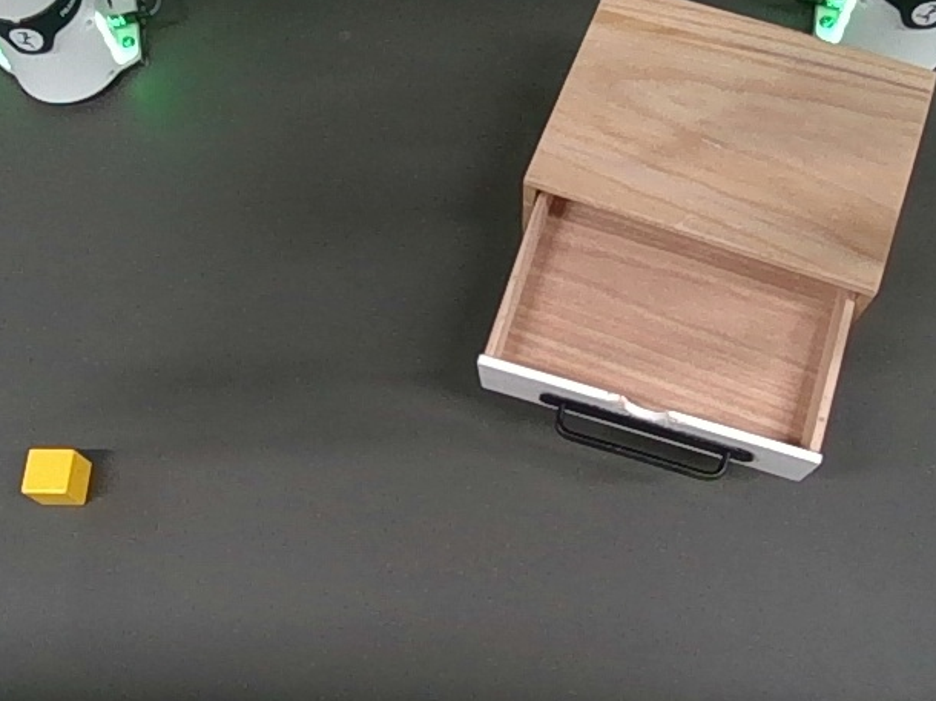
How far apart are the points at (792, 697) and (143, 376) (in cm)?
76.7
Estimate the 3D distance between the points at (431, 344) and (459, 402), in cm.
7.6
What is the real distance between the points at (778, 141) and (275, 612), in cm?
68.7
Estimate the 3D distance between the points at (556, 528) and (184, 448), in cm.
41.5
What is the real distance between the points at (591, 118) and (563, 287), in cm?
16.7
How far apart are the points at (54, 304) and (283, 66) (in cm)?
40.9
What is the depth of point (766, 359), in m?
0.975
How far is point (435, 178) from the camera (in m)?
1.202
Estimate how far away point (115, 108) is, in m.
1.261
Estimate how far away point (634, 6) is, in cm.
102.0
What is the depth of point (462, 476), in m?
1.076
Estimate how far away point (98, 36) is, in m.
1.217
